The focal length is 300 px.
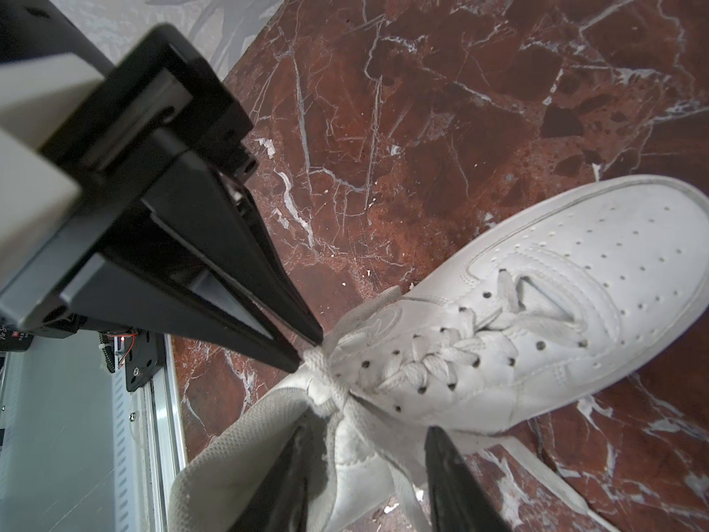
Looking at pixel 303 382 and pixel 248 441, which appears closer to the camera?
pixel 303 382

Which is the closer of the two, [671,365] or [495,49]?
[671,365]

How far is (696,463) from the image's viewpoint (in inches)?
5.22

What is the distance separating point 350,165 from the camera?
30.1 cm

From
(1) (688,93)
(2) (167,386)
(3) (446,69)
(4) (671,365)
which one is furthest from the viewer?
(2) (167,386)

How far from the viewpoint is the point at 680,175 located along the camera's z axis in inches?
6.39

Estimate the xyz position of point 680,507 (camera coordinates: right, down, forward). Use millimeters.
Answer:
(151, 104, 132)

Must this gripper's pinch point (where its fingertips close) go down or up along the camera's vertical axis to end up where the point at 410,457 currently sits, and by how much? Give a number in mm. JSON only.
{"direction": "down", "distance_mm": 21}

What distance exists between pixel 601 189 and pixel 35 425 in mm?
825

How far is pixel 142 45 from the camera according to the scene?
0.292 feet

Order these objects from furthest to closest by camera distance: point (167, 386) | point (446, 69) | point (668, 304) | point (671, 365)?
1. point (167, 386)
2. point (446, 69)
3. point (671, 365)
4. point (668, 304)

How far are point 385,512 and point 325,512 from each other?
0.095m

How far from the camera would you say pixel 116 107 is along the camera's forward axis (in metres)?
0.091

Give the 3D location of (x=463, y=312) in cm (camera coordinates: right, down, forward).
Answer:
(5.1, 2.0, 13.9)

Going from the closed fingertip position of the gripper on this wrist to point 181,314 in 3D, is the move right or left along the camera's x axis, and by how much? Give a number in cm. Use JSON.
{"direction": "left", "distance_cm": 6.0}

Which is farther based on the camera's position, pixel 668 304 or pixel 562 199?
pixel 562 199

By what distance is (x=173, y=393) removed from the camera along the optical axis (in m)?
0.355

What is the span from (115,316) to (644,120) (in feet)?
0.931

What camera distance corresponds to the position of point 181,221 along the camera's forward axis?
9.6 centimetres

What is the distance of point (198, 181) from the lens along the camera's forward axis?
0.094 metres

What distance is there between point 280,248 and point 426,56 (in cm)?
22.9

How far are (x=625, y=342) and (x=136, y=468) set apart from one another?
1.530 feet

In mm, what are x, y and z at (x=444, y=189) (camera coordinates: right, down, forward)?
(73, -57, 239)

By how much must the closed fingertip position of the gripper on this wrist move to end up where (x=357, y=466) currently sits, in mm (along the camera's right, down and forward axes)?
(-1, 24, 25)

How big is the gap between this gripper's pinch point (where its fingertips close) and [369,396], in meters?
0.025

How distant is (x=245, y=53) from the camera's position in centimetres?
49.0

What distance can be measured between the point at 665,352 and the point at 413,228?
16.4 cm
